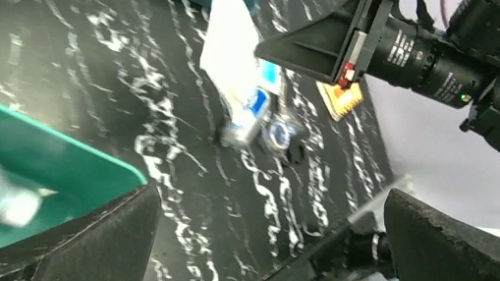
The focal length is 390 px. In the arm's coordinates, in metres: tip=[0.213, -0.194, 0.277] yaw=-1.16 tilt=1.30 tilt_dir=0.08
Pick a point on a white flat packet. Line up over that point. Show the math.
White flat packet: pixel (230, 33)
Going straight down, the gripper lands at: (36, 223)
Offset right in the picture ≈ 0.076 m
Offset up in the picture ≈ 0.152 m
Picture right, in the arm's axes = (cos(yaw), sin(yaw)) = (cos(-1.16), sin(-1.16)) = (0.399, -0.917)
Picture up, in the arm's axes = (-sin(yaw), cos(yaw)) = (0.917, 0.399)
Move = offset right × picture right + offset up × picture up = 0.076 × (0.399, -0.917) + 0.152 × (0.917, 0.399) = (0.170, -0.009) m
Target = tip + move = (0.213, -0.194) + (0.170, -0.009) = (0.383, -0.203) m
Length of the move = √(0.170² + (-0.009)²) = 0.170 m
Lined up before the move (within 0.02 m)? 0.170 ≥ 0.02, so no
